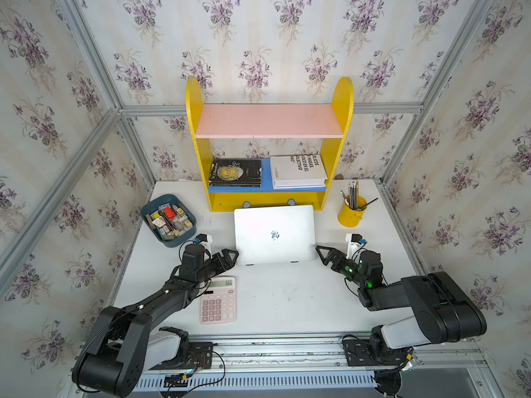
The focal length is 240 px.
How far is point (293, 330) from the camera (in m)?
0.791
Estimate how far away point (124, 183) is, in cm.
103.9
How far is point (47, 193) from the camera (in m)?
0.651
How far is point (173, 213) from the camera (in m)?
1.069
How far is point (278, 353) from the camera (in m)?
0.763
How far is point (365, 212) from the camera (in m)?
1.002
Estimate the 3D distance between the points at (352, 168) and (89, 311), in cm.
123.8
